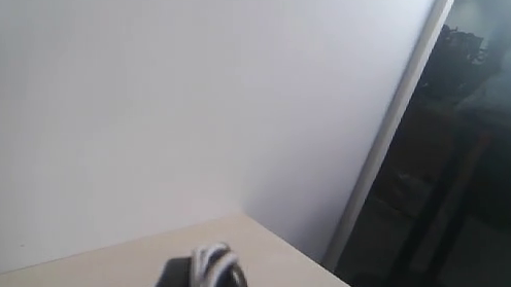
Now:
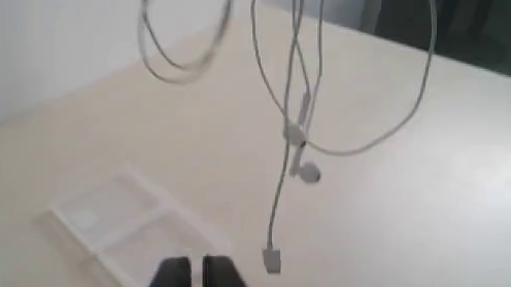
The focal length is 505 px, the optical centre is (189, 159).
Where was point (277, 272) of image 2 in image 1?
out of view
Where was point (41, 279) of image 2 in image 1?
out of view
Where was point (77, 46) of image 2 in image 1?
[64, 225]
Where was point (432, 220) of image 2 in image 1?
out of view
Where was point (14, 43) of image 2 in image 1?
[8, 213]
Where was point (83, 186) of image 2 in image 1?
out of view
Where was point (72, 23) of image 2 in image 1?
[67, 204]
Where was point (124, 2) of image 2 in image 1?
[119, 195]
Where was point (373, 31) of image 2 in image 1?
[337, 259]
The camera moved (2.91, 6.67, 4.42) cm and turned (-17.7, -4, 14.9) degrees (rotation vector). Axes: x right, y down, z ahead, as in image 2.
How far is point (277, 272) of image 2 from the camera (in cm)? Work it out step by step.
Same point in image 1: out of view, so can't triangulate
Estimated depth ≈ 51.2 cm
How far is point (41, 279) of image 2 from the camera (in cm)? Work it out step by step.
Same point in image 1: out of view, so can't triangulate
Estimated depth ≈ 50.8 cm
